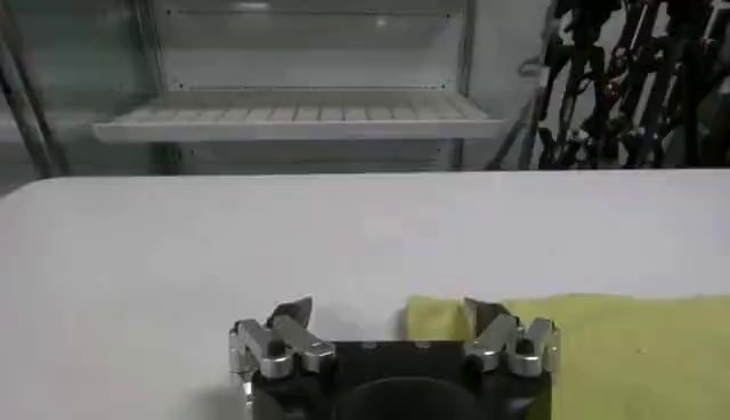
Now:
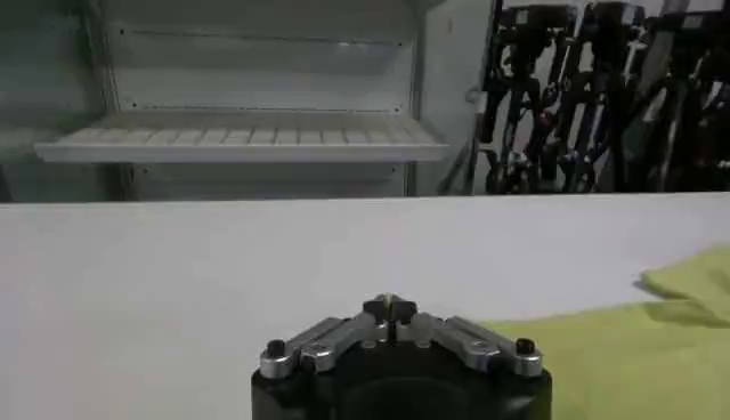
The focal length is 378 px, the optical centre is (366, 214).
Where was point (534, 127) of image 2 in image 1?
[596, 100]
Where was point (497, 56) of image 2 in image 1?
[557, 23]
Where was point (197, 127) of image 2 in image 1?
[243, 105]
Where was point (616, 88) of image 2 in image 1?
[694, 55]
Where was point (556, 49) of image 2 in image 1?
[626, 12]
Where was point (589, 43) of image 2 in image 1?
[664, 5]
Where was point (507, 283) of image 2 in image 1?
[595, 264]
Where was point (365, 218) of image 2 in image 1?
[427, 193]
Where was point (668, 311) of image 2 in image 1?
out of view
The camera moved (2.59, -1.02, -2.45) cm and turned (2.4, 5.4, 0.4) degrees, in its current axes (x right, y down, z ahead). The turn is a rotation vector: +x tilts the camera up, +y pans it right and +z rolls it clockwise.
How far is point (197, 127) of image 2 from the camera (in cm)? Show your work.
Match in image 1: (243, 105)
Lens distortion: small
Without the rotation = (243, 105) rotated by (-2.4, -5.4, -0.4) degrees = (203, 119)
Shift in y = 119 − 127 = -8 px, too small to triangulate
Depth ≈ 94.9 cm
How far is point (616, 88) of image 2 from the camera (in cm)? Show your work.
Match in image 1: (694, 55)
Lens distortion: small
Without the rotation = (694, 55) rotated by (-2.4, -5.4, -0.4) degrees = (631, 82)
Shift in x = 631 − 616 = 15 px
Pixels from centre = 631 − 366 = 265 px
Depth = (focal length × move right − pixels from centre × move ahead) ÷ shift = (378 × 2.59 − 265 × (-2.45)) ÷ 15 = (979.02 − (-649.25)) ÷ 15 = 1628.27 ÷ 15 = 108.6 cm
